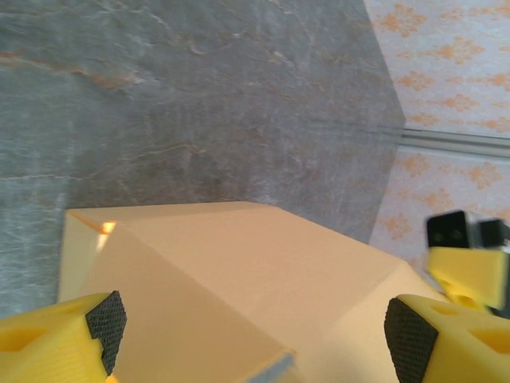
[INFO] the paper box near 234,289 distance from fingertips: 27 mm
